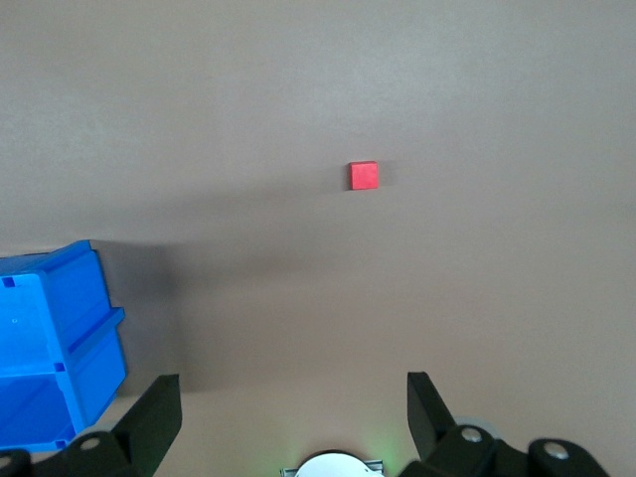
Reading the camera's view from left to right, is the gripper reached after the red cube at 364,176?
no
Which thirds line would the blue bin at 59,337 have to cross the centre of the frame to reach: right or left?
right
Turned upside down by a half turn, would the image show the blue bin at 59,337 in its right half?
yes
